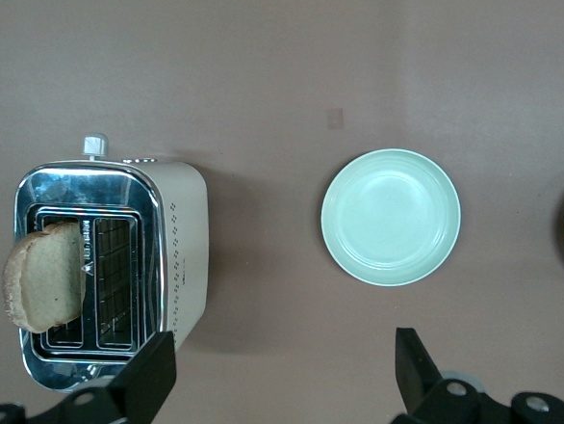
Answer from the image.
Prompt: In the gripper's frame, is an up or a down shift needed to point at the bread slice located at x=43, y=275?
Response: down

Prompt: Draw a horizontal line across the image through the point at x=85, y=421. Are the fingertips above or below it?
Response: above

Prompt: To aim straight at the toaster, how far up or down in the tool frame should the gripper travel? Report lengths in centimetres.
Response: 3.1 centimetres up

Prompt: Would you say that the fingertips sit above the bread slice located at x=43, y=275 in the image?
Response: no

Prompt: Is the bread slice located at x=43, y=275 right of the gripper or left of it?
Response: left

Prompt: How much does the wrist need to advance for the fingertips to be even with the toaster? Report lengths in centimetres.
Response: about 20.9 centimetres

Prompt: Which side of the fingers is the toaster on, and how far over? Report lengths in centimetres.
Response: 16.0 centimetres left

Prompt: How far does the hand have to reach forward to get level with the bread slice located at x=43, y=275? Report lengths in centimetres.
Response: about 18.9 centimetres

